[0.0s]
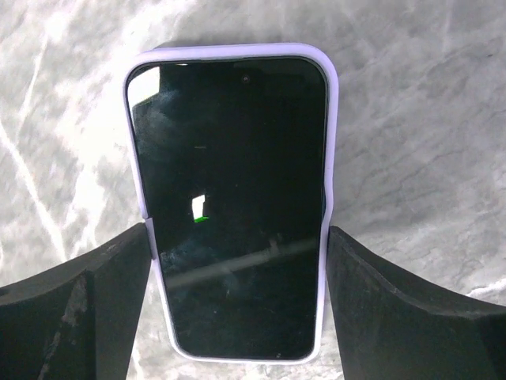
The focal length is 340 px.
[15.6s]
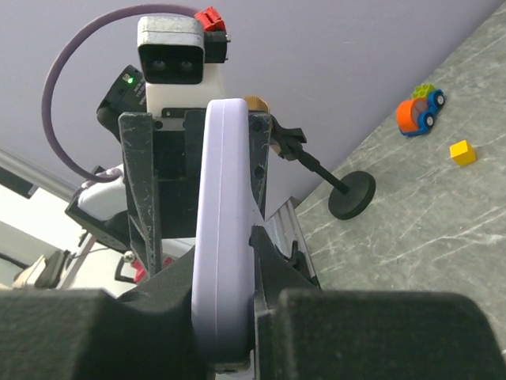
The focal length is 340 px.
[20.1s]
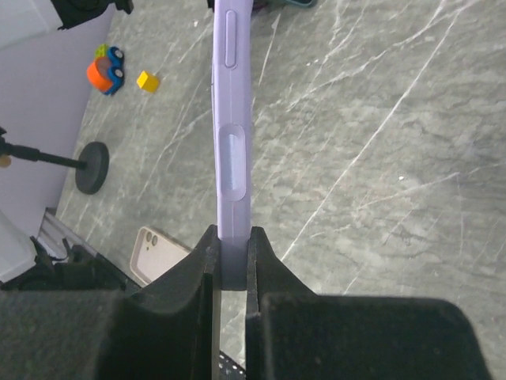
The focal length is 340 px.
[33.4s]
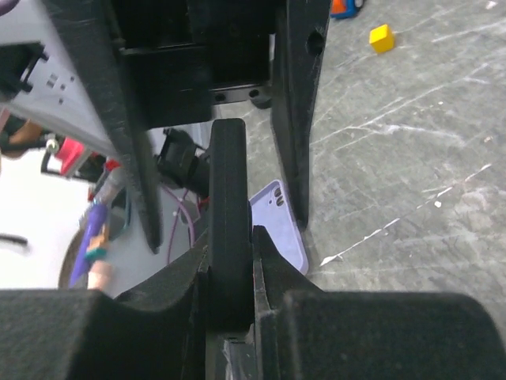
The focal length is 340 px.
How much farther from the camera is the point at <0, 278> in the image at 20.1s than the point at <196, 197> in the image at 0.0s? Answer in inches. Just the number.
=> 13.3
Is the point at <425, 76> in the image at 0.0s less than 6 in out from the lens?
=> Yes
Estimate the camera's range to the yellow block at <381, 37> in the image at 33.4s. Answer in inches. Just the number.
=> 18.8
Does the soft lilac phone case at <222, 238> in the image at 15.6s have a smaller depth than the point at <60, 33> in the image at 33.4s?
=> Yes
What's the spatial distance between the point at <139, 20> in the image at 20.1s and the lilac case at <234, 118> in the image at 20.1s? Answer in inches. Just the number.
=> 27.5
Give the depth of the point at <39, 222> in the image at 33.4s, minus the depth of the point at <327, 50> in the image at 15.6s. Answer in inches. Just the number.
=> 70.1
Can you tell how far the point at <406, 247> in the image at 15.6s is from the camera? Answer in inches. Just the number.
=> 20.7
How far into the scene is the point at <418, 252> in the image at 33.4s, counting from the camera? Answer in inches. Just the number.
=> 13.8
